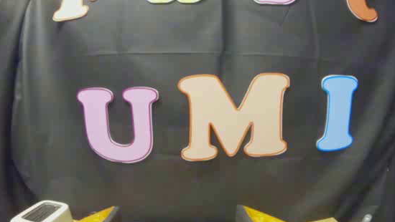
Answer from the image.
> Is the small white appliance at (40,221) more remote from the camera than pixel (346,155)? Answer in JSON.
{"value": false}
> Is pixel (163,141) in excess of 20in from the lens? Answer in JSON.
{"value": true}
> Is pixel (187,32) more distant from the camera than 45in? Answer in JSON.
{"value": false}
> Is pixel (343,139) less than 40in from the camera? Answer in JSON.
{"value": true}
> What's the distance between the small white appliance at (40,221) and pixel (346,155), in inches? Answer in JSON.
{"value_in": 42.1}
